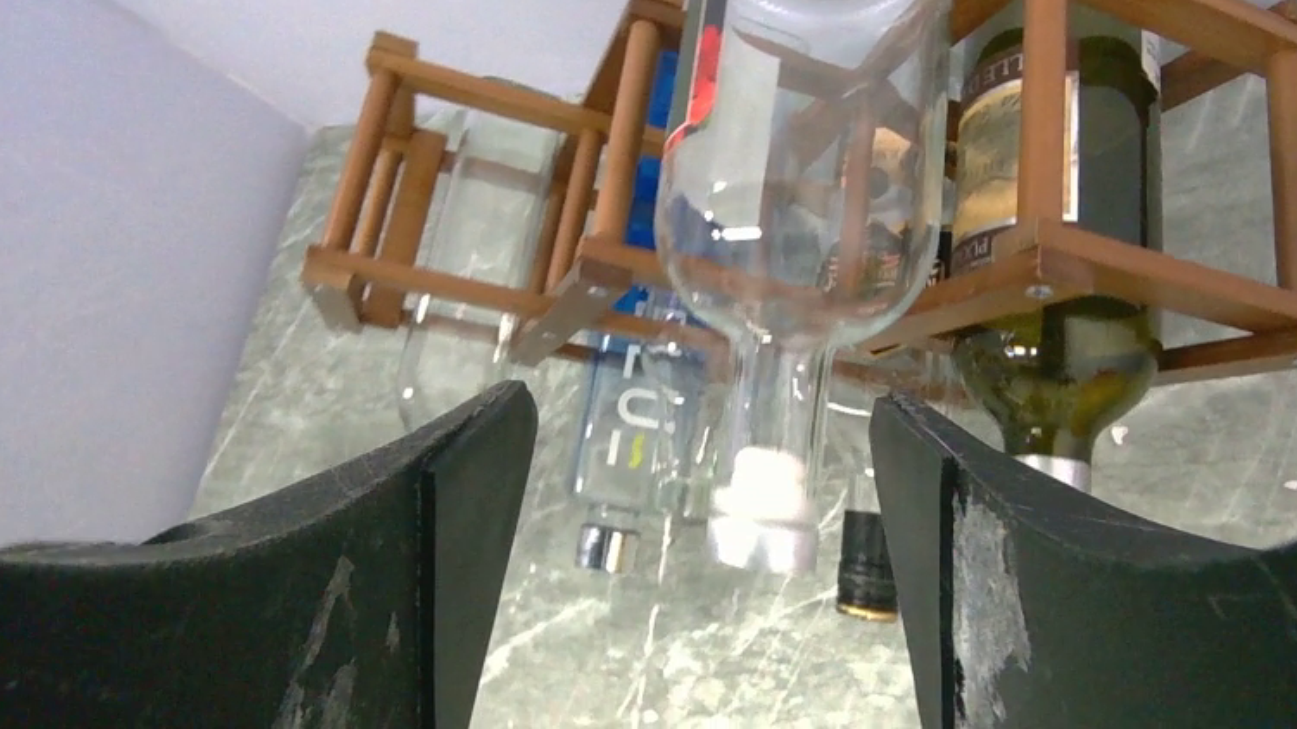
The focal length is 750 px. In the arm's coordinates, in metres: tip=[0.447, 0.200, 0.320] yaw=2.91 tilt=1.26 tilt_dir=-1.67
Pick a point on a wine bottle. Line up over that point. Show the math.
Wine bottle: at (1056, 365)
Where the gripper would land: (829, 467)
Gap right in the picture ~ 0.065 m
Gap up in the picture ~ 0.039 m
Picture right, in the arm's axes = (cos(yaw), sin(yaw)) = (cos(2.91), sin(2.91)) = (-0.973, 0.230)
Picture up, in the arm's axes = (-sin(yaw), cos(yaw)) = (-0.230, -0.973)
Move = gap right * picture right + gap up * picture up = 0.065 * (-0.973, 0.230) + 0.039 * (-0.230, -0.973) = (-0.072, -0.023) m
Goal = tip + move = (0.447, 0.200) + (-0.072, -0.023) = (0.375, 0.177) m
Length of the move = sqrt((-0.072)**2 + (-0.023)**2) = 0.076 m
Already lined up (within 0.02 m)? 0.076 >= 0.02, so no
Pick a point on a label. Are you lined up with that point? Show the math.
Label: at (990, 123)
Where the gripper would land: (829, 467)
Gap right in the picture ~ 0.056 m
Gap up in the picture ~ 0.131 m
Picture right, in the arm's axes = (cos(yaw), sin(yaw)) = (cos(2.91), sin(2.91)) = (-0.973, 0.230)
Picture up, in the arm's axes = (-sin(yaw), cos(yaw)) = (-0.230, -0.973)
Move = gap right * picture right + gap up * picture up = 0.056 * (-0.973, 0.230) + 0.131 * (-0.230, -0.973) = (-0.085, -0.115) m
Goal = tip + move = (0.447, 0.200) + (-0.085, -0.115) = (0.362, 0.085) m
Length of the move = sqrt((-0.085)**2 + (-0.115)**2) = 0.143 m
Lined up (within 0.02 m)? 0.143 >= 0.02, so no
